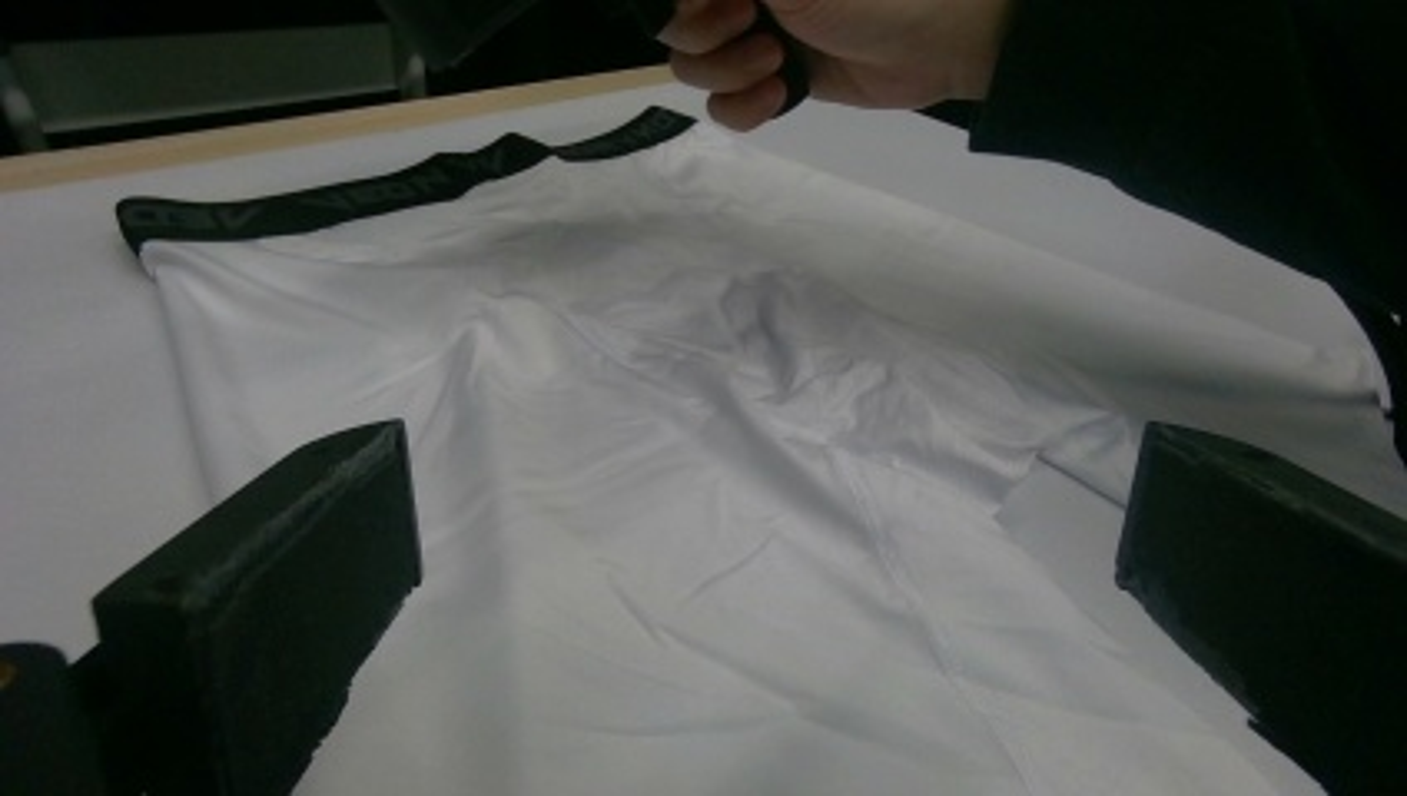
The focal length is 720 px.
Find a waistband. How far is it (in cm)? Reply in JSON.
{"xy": [383, 180], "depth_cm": 35.2}
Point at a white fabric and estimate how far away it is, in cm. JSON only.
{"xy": [665, 432], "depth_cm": 24.1}
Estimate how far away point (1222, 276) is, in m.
0.425
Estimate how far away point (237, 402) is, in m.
0.225
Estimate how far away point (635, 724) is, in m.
0.162
